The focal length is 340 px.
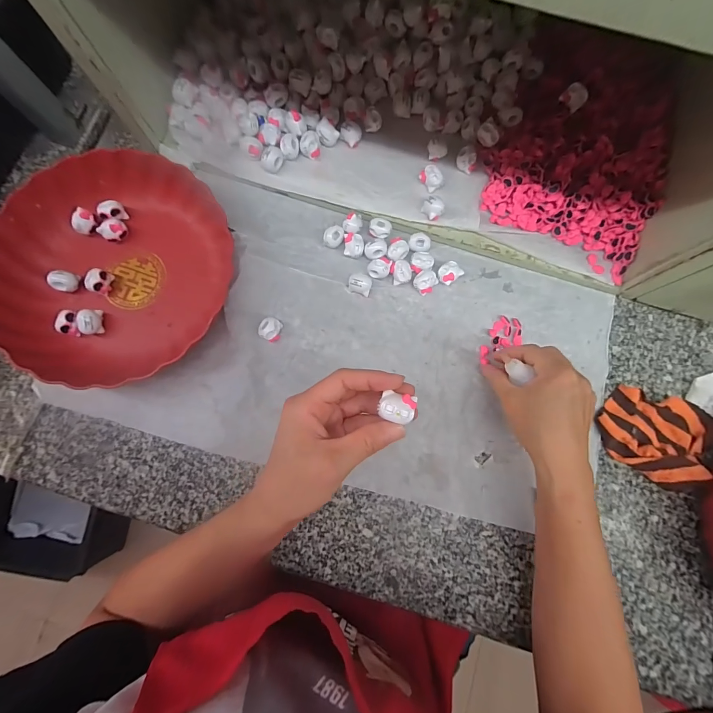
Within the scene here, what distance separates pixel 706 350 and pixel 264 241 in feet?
1.682

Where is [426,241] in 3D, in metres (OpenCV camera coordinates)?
(0.078, -0.128, 0.375)

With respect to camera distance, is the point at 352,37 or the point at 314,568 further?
the point at 352,37

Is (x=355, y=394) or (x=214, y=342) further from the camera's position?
(x=214, y=342)

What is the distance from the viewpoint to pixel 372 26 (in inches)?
14.67

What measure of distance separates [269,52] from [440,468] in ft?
1.606

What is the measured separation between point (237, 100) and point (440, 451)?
1.475ft

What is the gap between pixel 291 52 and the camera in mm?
376

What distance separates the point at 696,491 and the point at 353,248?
0.438 meters

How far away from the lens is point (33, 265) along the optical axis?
0.361 metres

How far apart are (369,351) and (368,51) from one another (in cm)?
33.9

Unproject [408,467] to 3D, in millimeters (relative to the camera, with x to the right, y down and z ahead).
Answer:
(54, 115, 349)

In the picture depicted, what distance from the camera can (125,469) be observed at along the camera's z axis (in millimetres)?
346

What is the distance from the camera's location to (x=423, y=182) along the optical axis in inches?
14.96

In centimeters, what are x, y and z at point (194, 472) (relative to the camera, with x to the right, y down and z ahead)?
(-16.7, 11.9, 34.6)

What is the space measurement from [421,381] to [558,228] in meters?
0.225

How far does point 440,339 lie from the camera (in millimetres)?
370

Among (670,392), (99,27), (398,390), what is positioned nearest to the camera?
(398,390)

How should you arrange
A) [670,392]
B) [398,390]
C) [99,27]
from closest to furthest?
[398,390] → [99,27] → [670,392]

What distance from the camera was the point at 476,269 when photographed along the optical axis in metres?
0.386

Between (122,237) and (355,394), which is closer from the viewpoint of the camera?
(355,394)

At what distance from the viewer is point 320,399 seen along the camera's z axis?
0.747ft

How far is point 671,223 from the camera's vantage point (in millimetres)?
326
